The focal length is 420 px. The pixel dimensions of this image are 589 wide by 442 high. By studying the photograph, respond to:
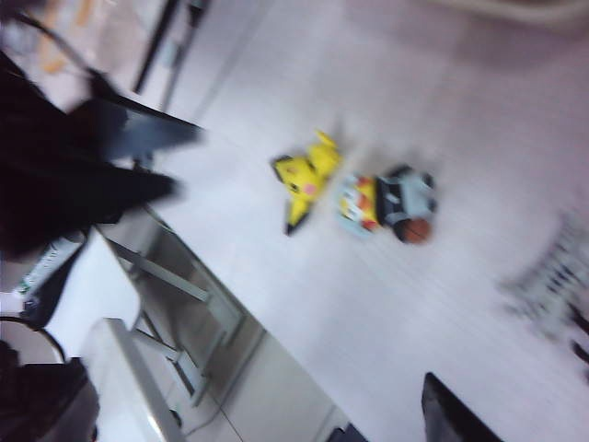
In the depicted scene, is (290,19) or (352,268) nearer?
(352,268)

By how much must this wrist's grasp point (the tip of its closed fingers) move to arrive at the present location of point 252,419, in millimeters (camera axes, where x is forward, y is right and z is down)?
(1260, -143, 607)

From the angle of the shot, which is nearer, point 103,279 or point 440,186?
point 440,186

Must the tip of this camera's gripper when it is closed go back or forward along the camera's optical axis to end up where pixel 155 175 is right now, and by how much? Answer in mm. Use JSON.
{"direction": "forward", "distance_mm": 121}

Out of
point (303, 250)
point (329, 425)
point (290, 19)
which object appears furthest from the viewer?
point (329, 425)

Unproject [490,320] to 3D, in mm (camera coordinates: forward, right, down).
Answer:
(219, 99, 53)

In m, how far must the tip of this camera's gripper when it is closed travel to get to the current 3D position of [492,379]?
0.165

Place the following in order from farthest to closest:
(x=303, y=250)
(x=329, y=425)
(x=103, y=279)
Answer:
(x=103, y=279) > (x=329, y=425) > (x=303, y=250)

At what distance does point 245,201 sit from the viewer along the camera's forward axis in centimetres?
36.6

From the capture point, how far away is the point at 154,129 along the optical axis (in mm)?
282

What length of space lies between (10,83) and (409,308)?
259 millimetres

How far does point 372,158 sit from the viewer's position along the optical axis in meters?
0.288

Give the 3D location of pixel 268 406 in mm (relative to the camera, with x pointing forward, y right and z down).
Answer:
(1322, -99, 587)

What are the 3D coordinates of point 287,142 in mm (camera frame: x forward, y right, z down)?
(346, -10, -64)

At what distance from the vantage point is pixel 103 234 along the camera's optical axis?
4.545ft

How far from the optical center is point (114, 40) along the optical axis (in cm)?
62.5

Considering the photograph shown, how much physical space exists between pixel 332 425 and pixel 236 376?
16.48 inches

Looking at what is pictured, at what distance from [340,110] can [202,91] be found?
0.196 metres

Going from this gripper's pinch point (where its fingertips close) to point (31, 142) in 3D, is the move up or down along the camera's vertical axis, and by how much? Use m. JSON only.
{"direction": "up", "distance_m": 0.073}

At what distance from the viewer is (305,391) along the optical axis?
4.068ft

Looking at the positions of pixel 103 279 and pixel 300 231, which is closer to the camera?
pixel 300 231

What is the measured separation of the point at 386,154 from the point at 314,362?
0.490 ft

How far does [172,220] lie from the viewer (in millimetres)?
435

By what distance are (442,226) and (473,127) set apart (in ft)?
0.199

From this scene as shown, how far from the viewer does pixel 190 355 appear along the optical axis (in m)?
1.612

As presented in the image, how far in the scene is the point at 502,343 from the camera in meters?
0.213

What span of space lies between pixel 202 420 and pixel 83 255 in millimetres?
715
